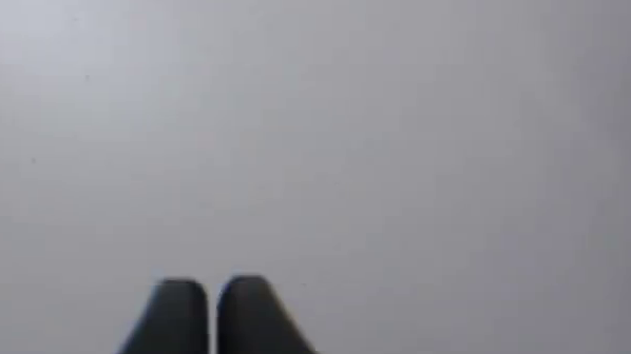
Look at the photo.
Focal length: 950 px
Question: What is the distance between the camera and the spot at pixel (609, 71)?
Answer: 32.4 centimeters

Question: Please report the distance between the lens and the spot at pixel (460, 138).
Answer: 30.3 centimeters

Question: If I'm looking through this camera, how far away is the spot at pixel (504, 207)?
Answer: 30.0 centimeters

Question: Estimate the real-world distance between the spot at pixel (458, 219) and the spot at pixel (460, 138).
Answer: 2.6 centimeters

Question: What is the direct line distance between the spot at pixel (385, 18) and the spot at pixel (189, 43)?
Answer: 6.5 centimeters

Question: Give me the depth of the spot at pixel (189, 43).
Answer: 28.7 centimeters

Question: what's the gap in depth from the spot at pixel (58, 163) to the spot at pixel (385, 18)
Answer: 4.1 centimeters

